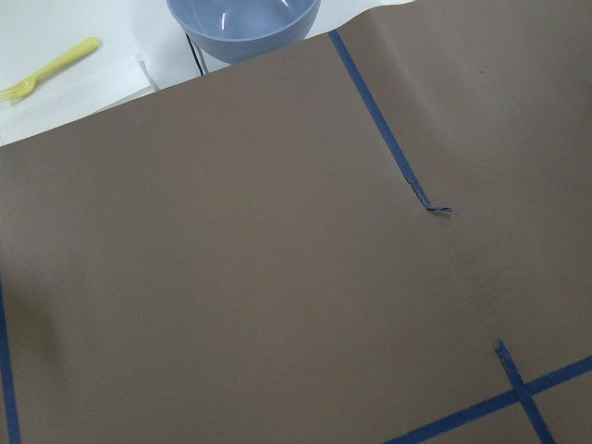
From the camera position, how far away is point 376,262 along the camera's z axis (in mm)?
387

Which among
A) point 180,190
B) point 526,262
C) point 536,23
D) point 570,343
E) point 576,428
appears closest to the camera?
point 576,428

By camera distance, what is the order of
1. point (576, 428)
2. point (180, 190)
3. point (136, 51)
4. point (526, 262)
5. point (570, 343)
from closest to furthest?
point (576, 428) → point (570, 343) → point (526, 262) → point (180, 190) → point (136, 51)

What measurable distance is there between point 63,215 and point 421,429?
382 mm

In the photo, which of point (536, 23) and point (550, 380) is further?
point (536, 23)

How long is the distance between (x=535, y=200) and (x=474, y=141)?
0.260 ft

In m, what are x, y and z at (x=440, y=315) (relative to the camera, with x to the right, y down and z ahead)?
(0.123, 0.078, 0.367)

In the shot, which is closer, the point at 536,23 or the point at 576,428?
the point at 576,428

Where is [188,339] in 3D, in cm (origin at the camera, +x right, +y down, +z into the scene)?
(-9.5, 10.1, 37.7)

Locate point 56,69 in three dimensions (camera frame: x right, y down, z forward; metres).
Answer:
(-0.336, -0.217, 0.602)

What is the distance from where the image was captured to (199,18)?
554mm

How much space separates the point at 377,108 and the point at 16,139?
1.546ft

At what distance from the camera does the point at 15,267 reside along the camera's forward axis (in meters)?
0.41

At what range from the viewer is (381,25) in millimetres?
476

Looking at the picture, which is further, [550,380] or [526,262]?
[526,262]

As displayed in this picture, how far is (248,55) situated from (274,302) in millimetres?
293

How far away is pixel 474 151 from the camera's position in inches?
16.42

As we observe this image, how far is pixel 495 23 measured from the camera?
467 mm

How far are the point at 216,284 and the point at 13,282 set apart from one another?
0.647ft

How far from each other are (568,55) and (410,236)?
0.26 metres

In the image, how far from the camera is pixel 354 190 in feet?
1.35

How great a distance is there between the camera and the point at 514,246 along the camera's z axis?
1.255 feet

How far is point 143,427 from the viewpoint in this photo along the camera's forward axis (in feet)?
1.17
